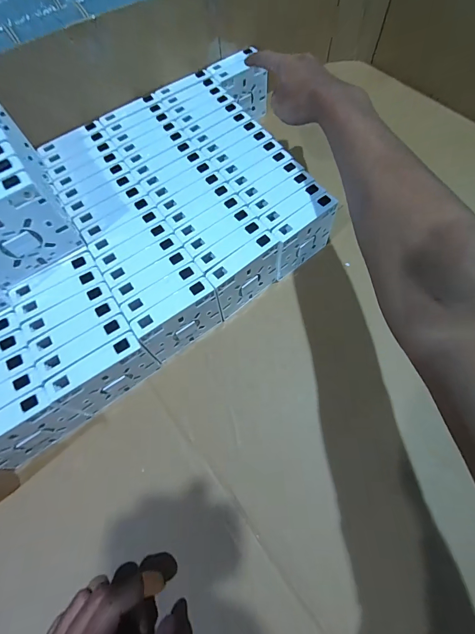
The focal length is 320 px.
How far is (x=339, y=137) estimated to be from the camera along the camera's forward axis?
293 millimetres

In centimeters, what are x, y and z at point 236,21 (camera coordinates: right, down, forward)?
(-0.1, -42.5, 44.1)

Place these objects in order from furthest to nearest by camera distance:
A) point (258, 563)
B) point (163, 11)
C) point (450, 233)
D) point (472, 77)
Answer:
point (472, 77), point (163, 11), point (258, 563), point (450, 233)

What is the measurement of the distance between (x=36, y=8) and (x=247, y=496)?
252.5 centimetres

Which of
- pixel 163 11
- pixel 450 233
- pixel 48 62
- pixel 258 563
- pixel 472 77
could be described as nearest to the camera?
pixel 450 233

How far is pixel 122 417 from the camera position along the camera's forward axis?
35.7 centimetres

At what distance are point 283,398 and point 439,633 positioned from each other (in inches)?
8.60

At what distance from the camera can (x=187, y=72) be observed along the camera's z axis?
447 millimetres

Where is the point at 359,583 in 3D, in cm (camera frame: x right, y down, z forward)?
(10.6, 22.9, 28.9)

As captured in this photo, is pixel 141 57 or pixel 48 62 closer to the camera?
pixel 48 62

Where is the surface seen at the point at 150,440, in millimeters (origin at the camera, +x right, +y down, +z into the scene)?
(-91, 129, 351)

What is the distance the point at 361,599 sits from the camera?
11.24 inches

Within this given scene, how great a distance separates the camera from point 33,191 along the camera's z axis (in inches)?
10.62

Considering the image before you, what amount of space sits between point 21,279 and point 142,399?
0.17 meters

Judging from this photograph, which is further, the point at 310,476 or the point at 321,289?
the point at 321,289

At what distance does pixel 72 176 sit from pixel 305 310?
1.058 ft

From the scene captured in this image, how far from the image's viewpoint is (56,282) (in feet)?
1.08

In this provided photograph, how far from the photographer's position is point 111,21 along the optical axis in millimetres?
349

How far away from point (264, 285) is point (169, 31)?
0.35 meters

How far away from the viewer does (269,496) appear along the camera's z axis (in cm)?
32.7

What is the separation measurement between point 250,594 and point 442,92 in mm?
751

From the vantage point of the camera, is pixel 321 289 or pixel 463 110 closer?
pixel 321 289

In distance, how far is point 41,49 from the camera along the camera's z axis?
1.082 ft
